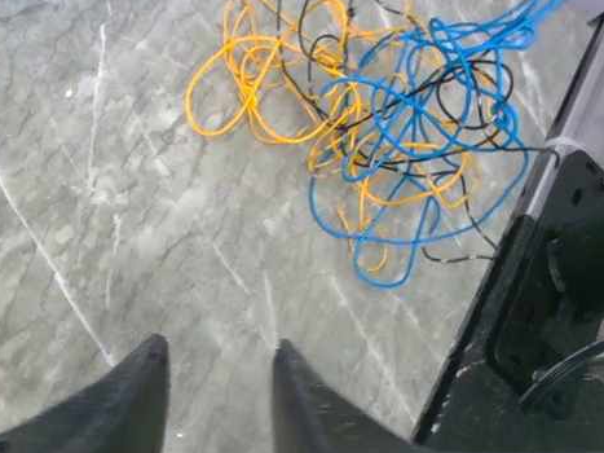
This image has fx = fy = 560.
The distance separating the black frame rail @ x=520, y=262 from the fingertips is 29 cm.
